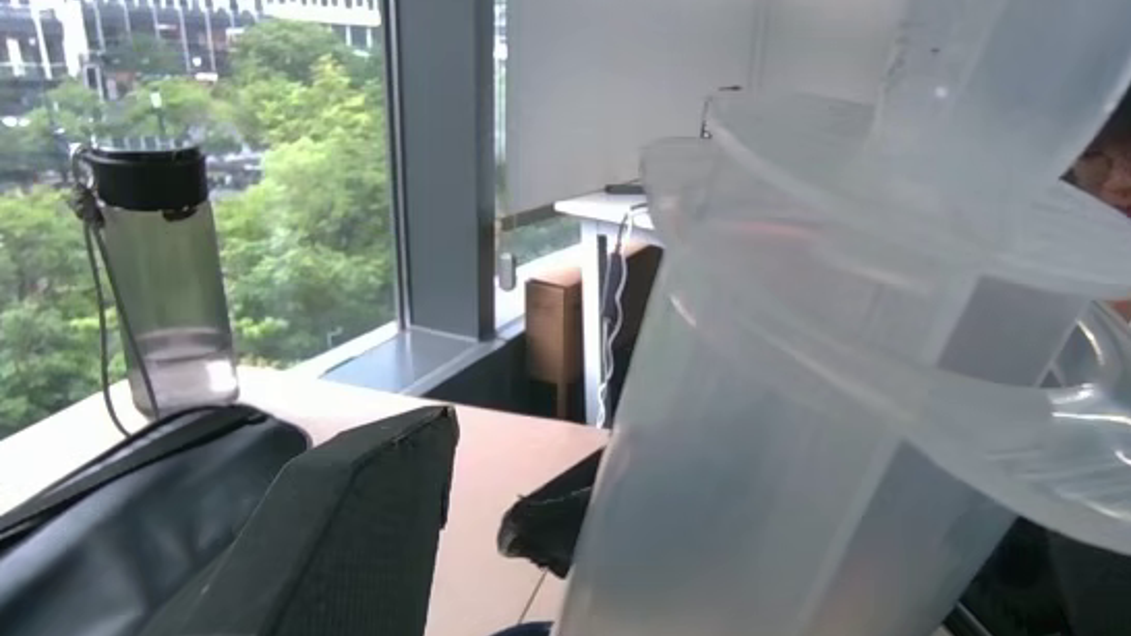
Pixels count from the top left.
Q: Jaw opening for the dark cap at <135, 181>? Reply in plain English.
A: Looks like 3.6 centimeters.
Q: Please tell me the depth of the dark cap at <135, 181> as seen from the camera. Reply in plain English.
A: About 51.1 centimeters from the camera.
